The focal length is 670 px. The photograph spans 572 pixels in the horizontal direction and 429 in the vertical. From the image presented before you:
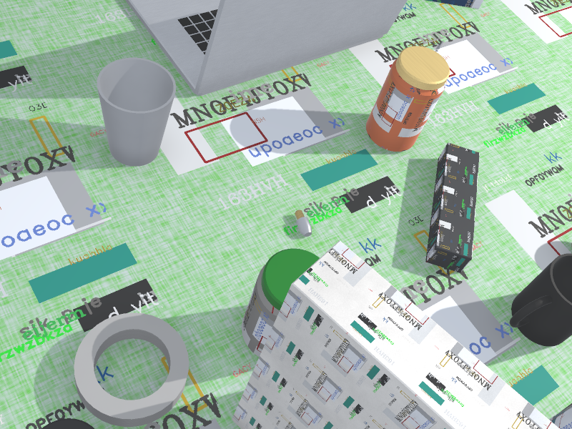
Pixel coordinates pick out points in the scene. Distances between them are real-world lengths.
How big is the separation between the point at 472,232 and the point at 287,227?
0.778 feet

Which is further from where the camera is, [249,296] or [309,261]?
[249,296]

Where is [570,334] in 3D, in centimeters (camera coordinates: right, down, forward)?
(34.1, 14.5, 80.4)

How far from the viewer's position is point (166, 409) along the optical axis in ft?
2.200

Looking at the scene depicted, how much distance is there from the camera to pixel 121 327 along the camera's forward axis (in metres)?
0.698

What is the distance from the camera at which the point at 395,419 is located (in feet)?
1.525

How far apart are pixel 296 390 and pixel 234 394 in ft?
0.583

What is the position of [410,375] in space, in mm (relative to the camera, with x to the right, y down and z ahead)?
(81, 105, 437)

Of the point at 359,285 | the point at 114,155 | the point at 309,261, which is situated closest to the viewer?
the point at 359,285

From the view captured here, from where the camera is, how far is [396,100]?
88.3 cm

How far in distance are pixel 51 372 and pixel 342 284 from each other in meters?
0.369

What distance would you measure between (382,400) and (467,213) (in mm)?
462

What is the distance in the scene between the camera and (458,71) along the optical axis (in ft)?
3.589

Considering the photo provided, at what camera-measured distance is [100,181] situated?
825 millimetres

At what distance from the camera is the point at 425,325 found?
1.514 feet

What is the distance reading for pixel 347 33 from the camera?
102.1 centimetres

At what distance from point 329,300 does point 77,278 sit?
1.280ft

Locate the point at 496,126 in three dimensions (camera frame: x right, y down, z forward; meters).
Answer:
(0.326, -0.137, 1.037)

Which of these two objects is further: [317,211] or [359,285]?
[317,211]

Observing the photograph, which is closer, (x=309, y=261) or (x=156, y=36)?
(x=309, y=261)

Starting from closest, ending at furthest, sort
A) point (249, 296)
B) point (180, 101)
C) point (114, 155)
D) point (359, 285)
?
1. point (359, 285)
2. point (249, 296)
3. point (114, 155)
4. point (180, 101)

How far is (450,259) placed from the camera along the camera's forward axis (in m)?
0.842

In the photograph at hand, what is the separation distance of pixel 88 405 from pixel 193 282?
182mm
